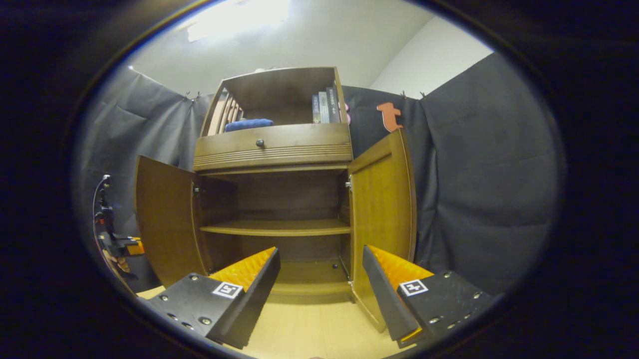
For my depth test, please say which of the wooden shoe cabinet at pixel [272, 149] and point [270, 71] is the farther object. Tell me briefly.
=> It's point [270, 71].
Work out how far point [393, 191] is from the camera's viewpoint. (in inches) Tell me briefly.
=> It's about 9.9 in away.
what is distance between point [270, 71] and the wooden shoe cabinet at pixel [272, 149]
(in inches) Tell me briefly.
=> It's about 21.6 in.
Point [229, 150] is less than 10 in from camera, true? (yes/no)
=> No
